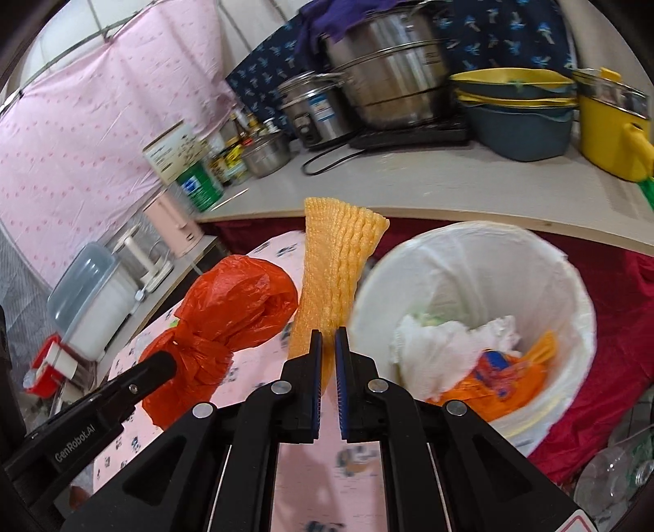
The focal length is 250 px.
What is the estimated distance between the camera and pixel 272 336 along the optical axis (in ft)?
0.551

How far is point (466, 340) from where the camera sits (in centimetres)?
26.2

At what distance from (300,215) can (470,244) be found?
31.7cm

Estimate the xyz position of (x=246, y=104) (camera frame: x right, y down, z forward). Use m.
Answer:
(-0.434, -0.895, 1.065)

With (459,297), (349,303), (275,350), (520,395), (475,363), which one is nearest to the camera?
(349,303)

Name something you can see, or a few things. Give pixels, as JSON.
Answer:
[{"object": "orange foam fruit net", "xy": [339, 262]}, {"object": "white-lined trash bin", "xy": [572, 311]}]

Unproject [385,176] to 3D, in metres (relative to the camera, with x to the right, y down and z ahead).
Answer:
(0.103, -0.178, 0.425)

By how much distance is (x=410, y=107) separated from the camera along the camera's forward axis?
0.413m

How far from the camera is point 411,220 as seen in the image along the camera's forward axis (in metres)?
0.348

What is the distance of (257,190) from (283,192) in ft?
0.606

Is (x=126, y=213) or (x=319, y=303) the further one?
(x=126, y=213)

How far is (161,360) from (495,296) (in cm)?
38.8

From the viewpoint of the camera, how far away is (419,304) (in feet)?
1.116

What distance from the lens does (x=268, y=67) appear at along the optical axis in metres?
0.805

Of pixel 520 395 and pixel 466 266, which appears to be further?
pixel 466 266

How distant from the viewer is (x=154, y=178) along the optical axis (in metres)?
0.865

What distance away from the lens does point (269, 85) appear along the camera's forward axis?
0.900 metres

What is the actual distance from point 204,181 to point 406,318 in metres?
0.897
